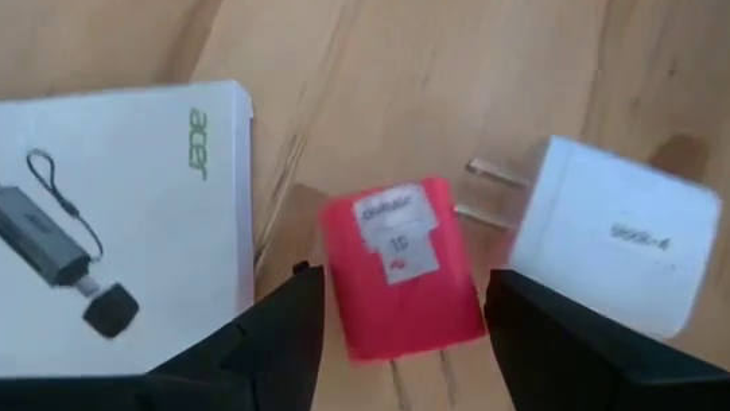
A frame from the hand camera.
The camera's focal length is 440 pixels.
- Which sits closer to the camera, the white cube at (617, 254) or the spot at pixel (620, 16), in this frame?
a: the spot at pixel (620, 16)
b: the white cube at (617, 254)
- b: the white cube at (617, 254)
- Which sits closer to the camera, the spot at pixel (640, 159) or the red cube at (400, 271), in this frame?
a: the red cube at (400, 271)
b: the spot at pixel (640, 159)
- a: the red cube at (400, 271)
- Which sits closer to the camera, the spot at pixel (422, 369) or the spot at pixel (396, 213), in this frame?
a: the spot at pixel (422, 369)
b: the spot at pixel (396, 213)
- b: the spot at pixel (396, 213)
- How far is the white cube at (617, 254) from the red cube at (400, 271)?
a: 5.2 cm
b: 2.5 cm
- a: 5.2 cm
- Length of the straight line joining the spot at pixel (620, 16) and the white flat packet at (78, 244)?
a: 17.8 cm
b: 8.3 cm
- a: 17.8 cm
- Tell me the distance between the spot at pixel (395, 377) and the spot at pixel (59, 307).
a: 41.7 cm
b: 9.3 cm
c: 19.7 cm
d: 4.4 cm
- b: 9.3 cm
